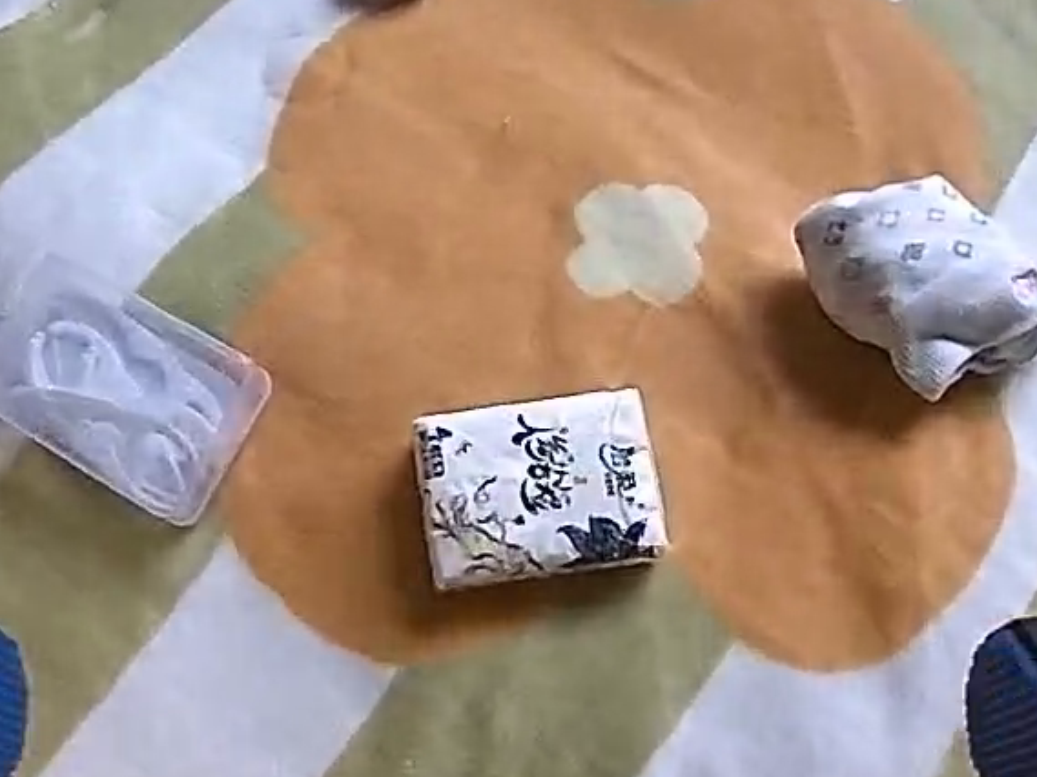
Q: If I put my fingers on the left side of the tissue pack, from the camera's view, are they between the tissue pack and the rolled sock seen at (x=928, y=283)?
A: no
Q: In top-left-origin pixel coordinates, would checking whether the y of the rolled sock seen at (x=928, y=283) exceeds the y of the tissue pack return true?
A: no
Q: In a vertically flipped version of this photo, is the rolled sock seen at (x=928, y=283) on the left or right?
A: right
